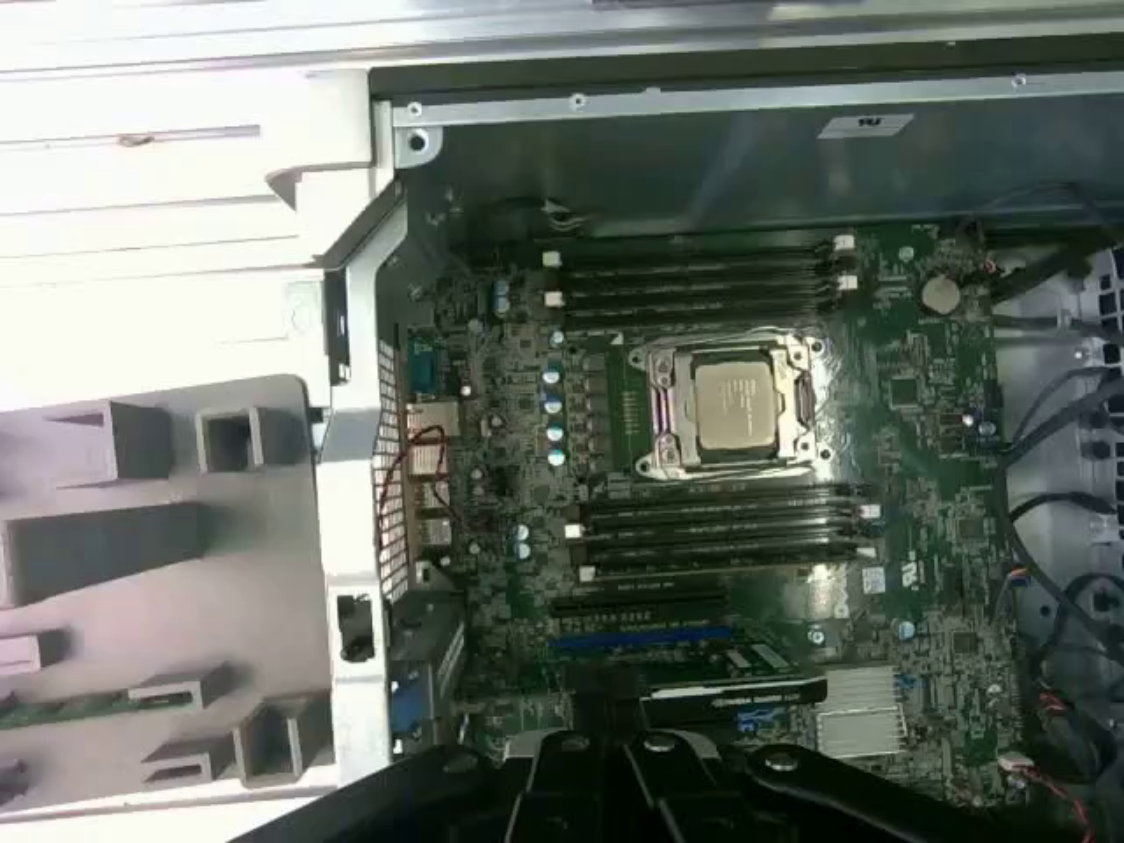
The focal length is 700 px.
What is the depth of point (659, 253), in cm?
35.9
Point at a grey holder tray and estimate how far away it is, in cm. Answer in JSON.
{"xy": [176, 529], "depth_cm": 34.0}
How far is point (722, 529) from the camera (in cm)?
35.5
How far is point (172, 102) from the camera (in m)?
0.378
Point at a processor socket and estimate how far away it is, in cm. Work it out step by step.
Position in the image: (731, 403)
Opposite edges: (651, 409), (813, 400)
Span in pixels = √((813 - 651)² + (409 - 400)²) = 162 px
Physical span ≈ 8.3 cm
Depth = focal length × physical span / span in pixels = 700 × 8.3 / 162 = 35.9 cm
